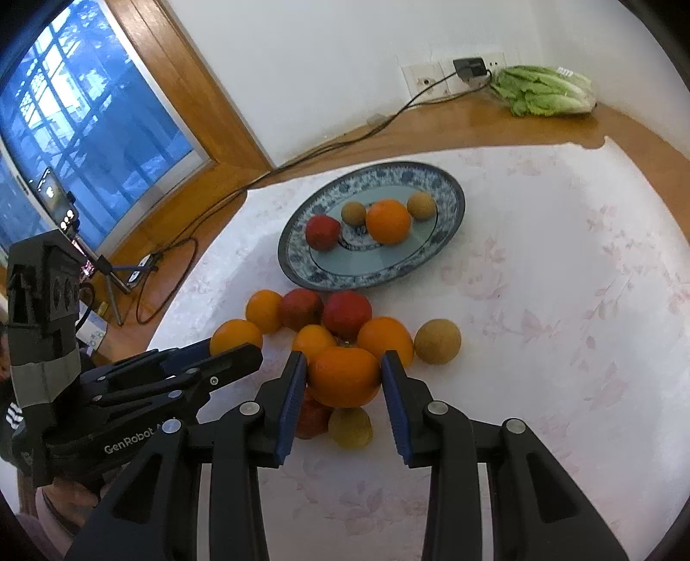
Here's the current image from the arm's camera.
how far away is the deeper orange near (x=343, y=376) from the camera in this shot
roughly 11.1 centimeters
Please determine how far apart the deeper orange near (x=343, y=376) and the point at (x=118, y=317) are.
roughly 58.2 centimeters
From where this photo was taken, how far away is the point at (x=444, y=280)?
roughly 17.6 centimeters
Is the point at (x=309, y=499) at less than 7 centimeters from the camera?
no
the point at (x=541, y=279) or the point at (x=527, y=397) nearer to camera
the point at (x=527, y=397)
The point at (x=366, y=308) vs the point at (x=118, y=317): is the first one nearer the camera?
yes
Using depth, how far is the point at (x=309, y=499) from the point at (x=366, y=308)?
roughly 12.5 centimeters
